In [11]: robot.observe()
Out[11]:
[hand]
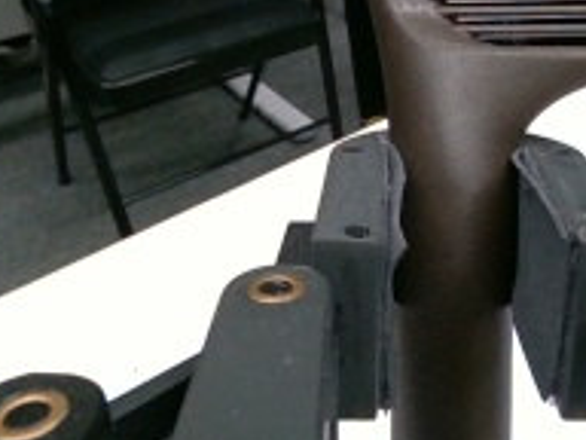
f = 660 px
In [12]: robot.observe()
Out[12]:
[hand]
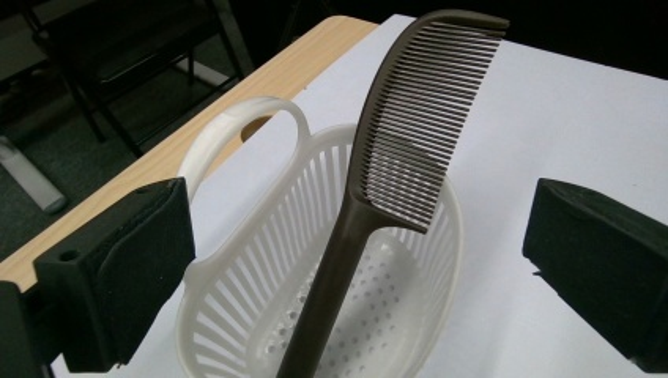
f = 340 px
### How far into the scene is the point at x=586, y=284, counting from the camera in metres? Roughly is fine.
about 0.07 m

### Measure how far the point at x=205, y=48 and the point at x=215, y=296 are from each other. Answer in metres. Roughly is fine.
about 1.78 m

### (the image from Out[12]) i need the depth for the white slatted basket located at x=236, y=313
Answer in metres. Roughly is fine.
about 0.17 m

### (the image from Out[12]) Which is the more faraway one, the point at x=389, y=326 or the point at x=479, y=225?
the point at x=479, y=225

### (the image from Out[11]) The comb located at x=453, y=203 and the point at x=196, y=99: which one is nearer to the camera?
the comb located at x=453, y=203

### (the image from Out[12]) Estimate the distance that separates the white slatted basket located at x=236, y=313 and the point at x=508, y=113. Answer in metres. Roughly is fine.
about 0.30 m

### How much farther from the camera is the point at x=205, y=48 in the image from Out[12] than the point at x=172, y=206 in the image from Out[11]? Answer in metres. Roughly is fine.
0.26 m

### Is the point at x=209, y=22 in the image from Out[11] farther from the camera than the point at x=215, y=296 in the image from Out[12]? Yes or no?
yes

